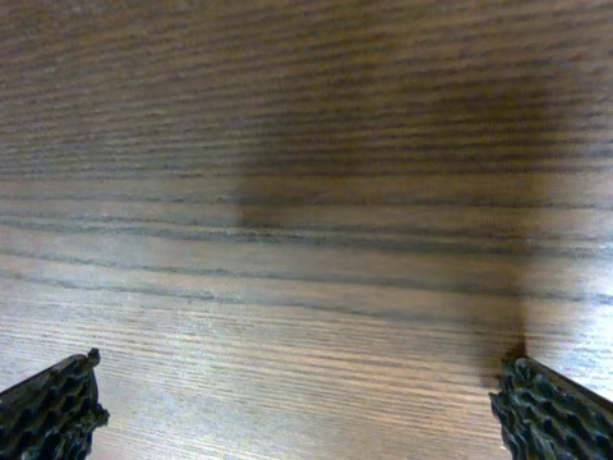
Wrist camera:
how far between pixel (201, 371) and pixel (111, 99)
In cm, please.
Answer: Around 8.7 cm.
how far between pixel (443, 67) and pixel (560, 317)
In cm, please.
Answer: Around 5.9 cm.
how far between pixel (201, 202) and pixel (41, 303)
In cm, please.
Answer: Around 8.8 cm.
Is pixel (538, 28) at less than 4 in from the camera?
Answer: yep
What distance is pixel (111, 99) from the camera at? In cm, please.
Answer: That's 10.5 cm.
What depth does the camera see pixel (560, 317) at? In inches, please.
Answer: It's roughly 3.6 in from the lens.
